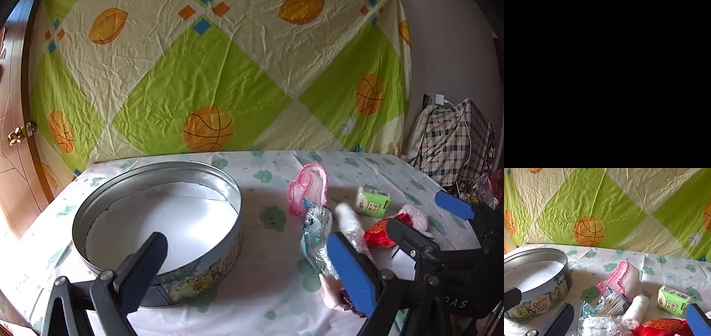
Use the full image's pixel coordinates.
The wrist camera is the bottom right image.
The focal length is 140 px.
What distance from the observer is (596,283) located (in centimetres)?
36.4

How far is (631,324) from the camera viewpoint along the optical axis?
0.671ft

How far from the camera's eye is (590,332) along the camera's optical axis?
6.94 inches

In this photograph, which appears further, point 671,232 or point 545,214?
point 545,214

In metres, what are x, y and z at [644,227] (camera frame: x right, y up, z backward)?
(0.149, 0.099, -0.530)

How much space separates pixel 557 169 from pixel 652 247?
1.854 ft

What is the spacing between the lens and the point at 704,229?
452 mm

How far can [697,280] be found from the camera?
357 mm

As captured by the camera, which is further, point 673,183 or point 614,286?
point 673,183

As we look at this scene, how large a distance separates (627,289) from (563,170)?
555 mm

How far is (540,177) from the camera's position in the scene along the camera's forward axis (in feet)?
1.77

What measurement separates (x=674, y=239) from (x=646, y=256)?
0.14 meters

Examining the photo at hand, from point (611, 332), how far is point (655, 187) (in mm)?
485

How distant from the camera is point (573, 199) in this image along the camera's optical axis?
1.779ft

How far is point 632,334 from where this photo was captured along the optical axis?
0.19 meters

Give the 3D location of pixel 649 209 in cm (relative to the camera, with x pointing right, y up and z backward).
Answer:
(15.4, 16.7, -48.8)

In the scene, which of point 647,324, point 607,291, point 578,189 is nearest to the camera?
point 647,324

